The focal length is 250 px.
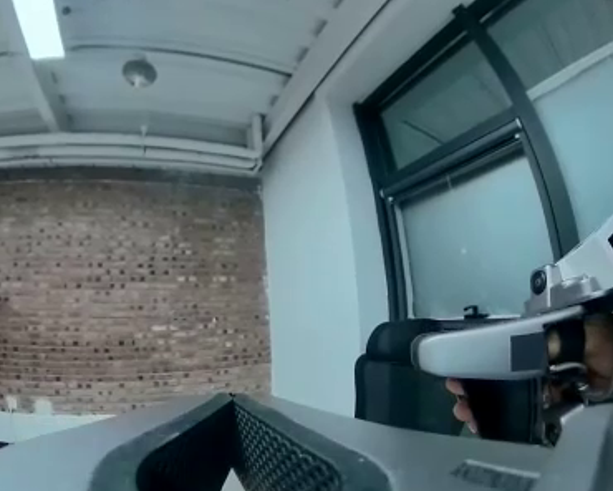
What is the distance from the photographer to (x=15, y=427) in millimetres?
748

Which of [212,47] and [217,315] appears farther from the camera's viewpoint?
[217,315]

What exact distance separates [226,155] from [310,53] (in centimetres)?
101.4

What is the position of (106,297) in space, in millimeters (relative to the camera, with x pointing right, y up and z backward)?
(-1504, -388, -1476)

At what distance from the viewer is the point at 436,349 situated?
0.474ft

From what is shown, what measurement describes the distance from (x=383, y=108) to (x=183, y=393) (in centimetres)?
269.8

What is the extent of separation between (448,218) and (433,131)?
0.576 m

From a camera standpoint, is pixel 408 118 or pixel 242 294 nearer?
pixel 408 118

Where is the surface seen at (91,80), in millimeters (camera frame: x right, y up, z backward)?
(-1421, 1272, -1204)

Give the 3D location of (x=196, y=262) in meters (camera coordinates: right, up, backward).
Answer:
(-0.921, -0.139, -1.964)

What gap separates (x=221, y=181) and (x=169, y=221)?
65.3cm

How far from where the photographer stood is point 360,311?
134.2 cm

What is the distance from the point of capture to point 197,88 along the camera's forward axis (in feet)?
5.439

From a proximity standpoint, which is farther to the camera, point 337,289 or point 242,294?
point 242,294

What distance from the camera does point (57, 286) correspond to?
1.261m

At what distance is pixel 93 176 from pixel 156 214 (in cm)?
67.8

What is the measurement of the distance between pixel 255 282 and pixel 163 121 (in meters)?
1.698

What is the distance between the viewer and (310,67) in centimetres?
157.2

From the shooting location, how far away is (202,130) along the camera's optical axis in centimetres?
209.3

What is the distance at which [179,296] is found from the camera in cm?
181.5

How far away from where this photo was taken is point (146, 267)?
1.714 meters
